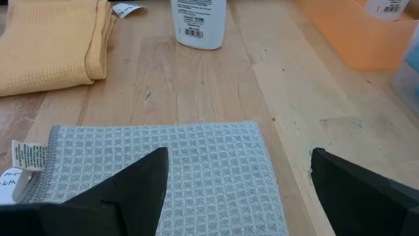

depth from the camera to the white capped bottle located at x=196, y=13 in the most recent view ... 11.4 inches
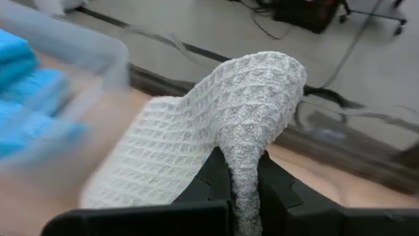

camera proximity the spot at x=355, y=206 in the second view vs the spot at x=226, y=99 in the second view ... the spot at x=226, y=99 in the second view
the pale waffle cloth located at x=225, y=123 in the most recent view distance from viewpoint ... 3.7 inches
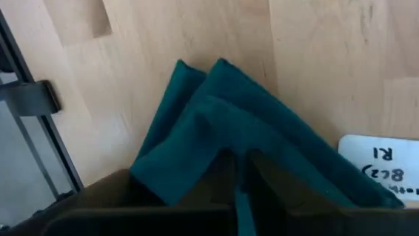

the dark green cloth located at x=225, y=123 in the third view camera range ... 4.3 inches
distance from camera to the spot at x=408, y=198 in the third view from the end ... 2.4 inches
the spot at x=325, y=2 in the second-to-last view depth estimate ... 75.2 inches
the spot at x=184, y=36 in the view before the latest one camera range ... 72.4 inches
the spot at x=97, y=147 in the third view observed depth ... 7.9 inches
